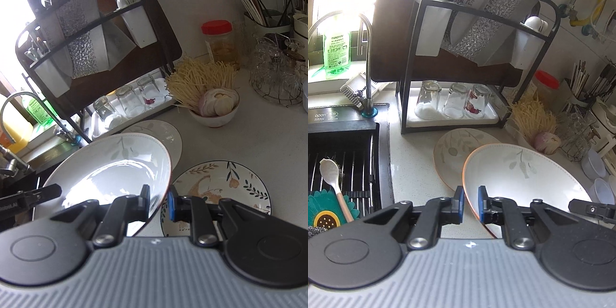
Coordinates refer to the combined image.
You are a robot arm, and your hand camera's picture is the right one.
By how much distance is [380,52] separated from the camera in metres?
0.31

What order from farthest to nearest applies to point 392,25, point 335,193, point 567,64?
point 567,64 → point 335,193 → point 392,25

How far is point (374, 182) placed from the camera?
32.3 cm

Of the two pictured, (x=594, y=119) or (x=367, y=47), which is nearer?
(x=367, y=47)

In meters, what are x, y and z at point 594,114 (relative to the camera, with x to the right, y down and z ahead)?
(0.558, -0.162, 0.580)

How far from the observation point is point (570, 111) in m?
0.54

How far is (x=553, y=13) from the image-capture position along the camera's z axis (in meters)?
0.38

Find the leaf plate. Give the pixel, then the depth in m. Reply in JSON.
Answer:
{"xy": [458, 147], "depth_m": 0.416}

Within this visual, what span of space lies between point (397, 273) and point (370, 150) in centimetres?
37.3

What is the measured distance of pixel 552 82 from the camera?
0.52m

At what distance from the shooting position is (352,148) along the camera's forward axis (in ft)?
1.30

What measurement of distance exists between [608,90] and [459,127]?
770 millimetres

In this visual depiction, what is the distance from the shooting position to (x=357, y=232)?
0.06 metres

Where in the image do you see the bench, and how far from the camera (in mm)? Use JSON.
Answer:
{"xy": [415, 171], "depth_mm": 356}

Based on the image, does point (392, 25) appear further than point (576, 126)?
No

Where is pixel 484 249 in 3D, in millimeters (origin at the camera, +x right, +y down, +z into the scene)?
(8, 34, 57)

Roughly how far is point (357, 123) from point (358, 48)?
10.65 inches

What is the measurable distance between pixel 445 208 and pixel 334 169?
0.37 m

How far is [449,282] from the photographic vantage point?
42mm
